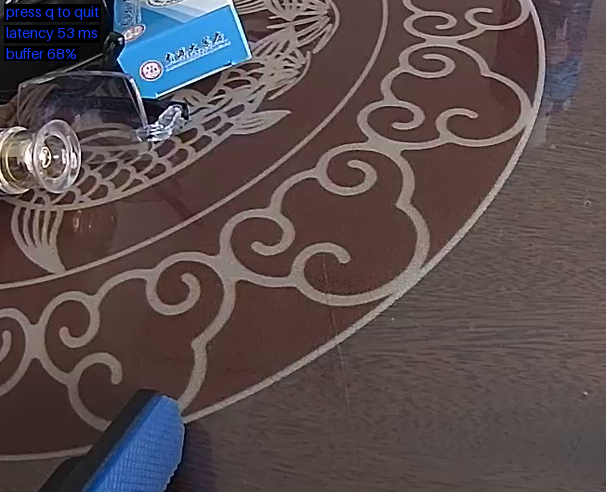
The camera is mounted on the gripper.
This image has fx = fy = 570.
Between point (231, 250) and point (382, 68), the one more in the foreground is point (231, 250).
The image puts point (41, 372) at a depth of 13.5 cm.
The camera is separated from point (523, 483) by 10.1 cm.
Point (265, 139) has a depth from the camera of 16.7 cm.
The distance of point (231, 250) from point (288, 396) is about 4.2 cm.
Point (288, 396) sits 12.2 cm from the camera.
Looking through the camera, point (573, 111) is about 15.6 cm away.
